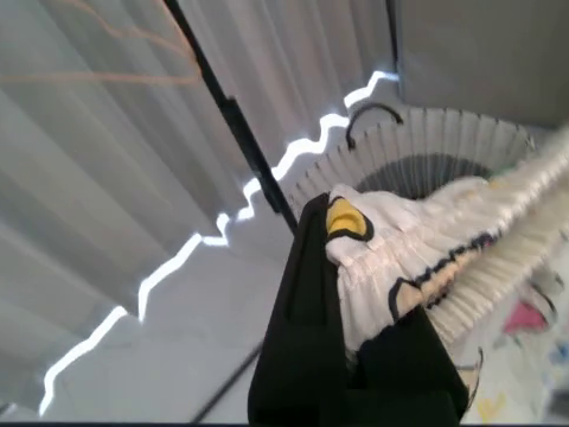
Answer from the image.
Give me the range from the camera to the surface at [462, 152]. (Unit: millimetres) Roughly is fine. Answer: 955 mm
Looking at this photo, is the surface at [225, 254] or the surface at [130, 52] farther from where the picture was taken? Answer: the surface at [225, 254]
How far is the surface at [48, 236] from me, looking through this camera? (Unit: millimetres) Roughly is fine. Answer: 1147 mm
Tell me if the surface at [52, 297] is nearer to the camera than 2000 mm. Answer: yep
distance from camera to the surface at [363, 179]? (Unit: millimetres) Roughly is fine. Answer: 1037 mm
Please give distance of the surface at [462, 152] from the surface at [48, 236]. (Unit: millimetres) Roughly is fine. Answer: 1176 mm
